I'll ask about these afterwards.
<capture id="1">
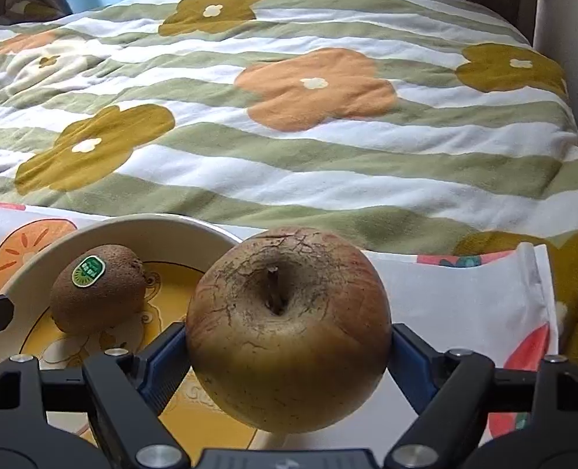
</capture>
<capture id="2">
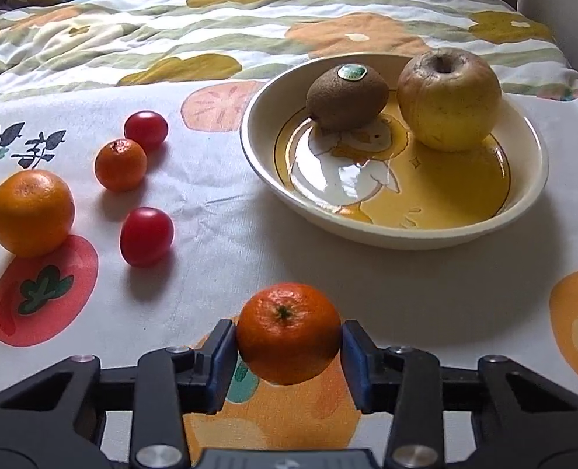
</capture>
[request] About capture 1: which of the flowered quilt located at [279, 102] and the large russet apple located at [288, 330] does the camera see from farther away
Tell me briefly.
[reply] Probably the flowered quilt.
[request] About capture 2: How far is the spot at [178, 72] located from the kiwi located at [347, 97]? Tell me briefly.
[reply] About 56.1 centimetres.
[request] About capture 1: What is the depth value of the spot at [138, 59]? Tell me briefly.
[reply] Somewhere near 90.3 centimetres.
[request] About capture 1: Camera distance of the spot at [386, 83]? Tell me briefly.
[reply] Maybe 73.3 centimetres.
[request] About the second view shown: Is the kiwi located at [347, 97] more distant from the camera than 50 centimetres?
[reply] No
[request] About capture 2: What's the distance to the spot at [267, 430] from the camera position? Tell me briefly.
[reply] Maybe 17.8 centimetres.
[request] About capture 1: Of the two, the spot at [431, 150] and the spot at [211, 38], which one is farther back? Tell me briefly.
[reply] The spot at [211, 38] is deeper.
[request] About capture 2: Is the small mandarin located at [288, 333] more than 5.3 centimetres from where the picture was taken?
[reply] Yes
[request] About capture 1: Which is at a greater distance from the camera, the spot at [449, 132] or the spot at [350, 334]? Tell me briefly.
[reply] The spot at [449, 132] is deeper.
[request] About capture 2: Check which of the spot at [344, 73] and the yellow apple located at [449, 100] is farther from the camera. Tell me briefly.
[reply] Probably the spot at [344, 73].
